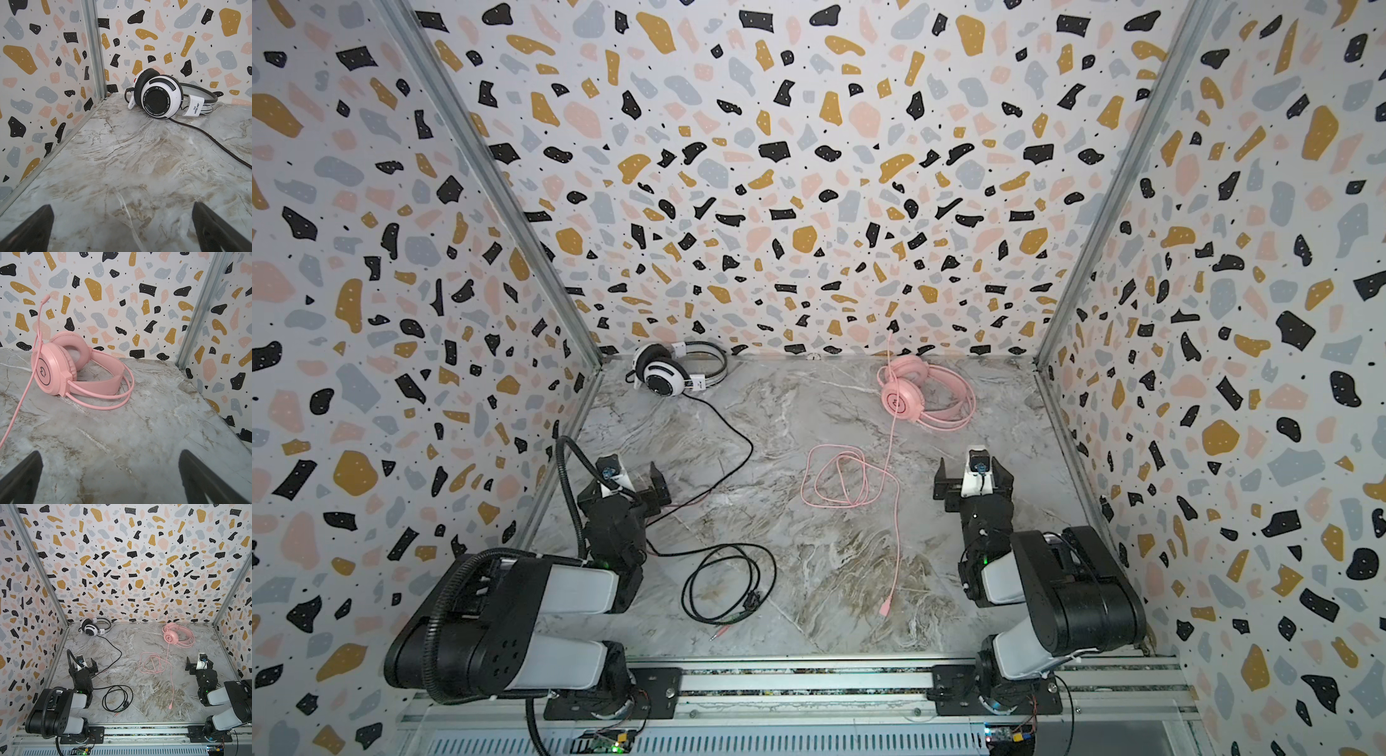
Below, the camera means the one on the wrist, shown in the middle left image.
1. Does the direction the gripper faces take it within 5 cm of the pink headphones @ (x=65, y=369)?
no
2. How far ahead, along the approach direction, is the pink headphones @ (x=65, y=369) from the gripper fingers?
approximately 17.5 cm
